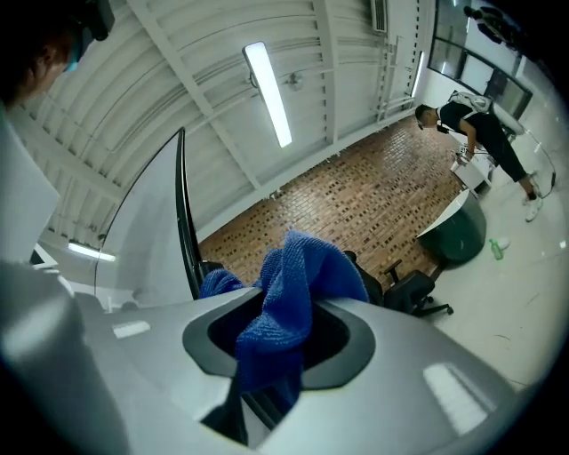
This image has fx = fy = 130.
What's the camera depth reading for the surface at (274, 99)?
Answer:
Approximately 1.01 metres.
How far do you reckon the surface at (254, 173) is from the surface at (277, 133)?
Answer:
Approximately 0.81 metres.
Estimate depth: the surface at (277, 133).
Answer:
Approximately 1.33 metres.
At what distance from the camera does the surface at (254, 173) appear?
Answer:
Approximately 2.02 metres.
What's the depth of the surface at (388, 201) in this frame?
Answer:
Approximately 1.54 metres.
